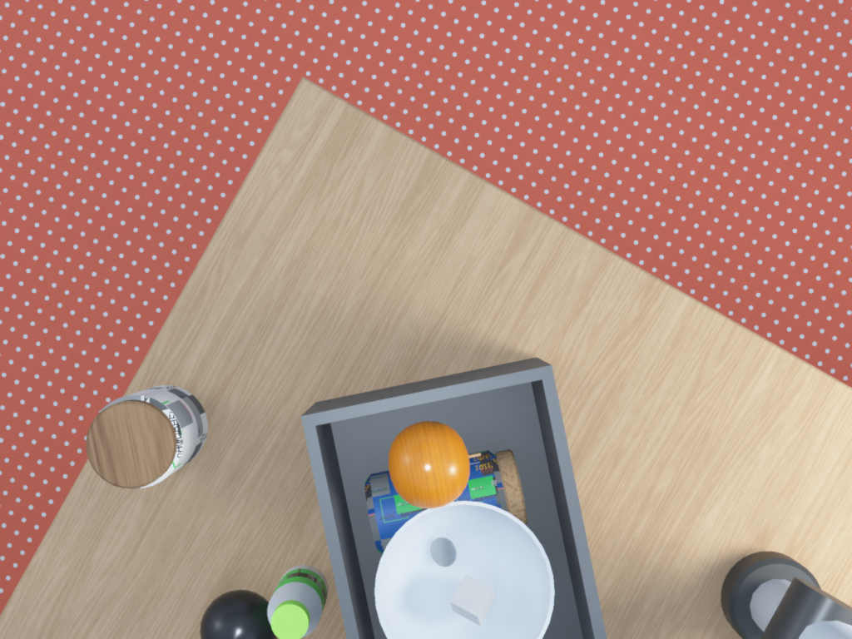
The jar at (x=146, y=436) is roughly 7.0 cm across.
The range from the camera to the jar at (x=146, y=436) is 88.4 cm.
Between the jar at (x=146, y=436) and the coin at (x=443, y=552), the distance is 25.7 cm.
